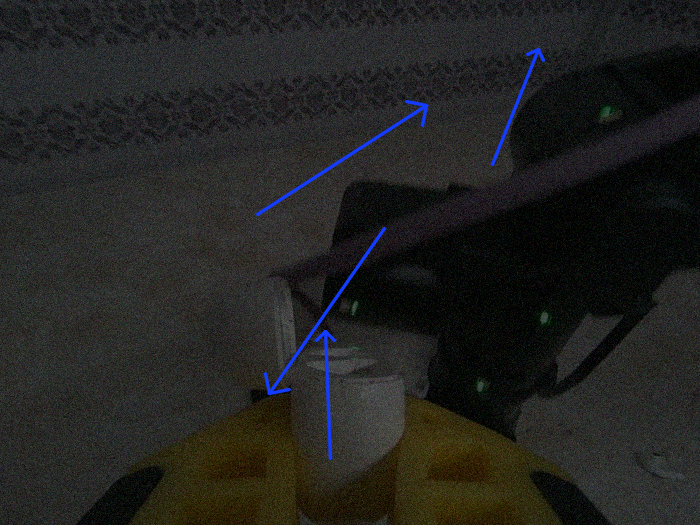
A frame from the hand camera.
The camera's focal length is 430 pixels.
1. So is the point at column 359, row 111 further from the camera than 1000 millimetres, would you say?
No
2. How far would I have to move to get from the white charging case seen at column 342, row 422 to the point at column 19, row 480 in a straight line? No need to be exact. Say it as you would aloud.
Three hundred sixty-five millimetres
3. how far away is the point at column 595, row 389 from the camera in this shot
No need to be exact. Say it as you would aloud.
Three hundred ninety-two millimetres
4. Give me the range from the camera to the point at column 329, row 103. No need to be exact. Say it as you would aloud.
Six hundred ninety-eight millimetres
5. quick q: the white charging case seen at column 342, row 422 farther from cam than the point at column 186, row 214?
No
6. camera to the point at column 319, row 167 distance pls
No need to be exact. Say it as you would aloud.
Six hundred fifty-eight millimetres
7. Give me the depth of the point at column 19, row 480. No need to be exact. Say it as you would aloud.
Three hundred eleven millimetres
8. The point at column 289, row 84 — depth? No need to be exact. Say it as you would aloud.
Six hundred fifty millimetres
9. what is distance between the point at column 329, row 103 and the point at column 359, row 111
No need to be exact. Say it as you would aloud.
Fifty-nine millimetres
